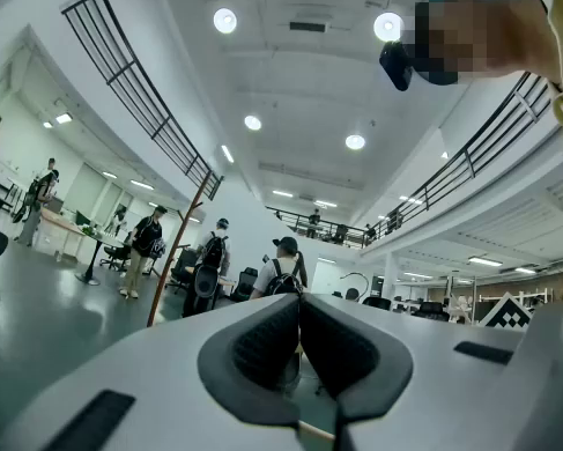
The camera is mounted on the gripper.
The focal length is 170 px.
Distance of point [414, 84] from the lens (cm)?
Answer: around 265.2 centimeters
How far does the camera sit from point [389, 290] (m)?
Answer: around 3.785 meters
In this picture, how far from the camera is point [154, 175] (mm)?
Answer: around 3820 millimeters
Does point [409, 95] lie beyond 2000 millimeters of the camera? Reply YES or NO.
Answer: YES
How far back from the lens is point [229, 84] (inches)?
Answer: around 176.2 inches
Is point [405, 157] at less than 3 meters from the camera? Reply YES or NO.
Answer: NO
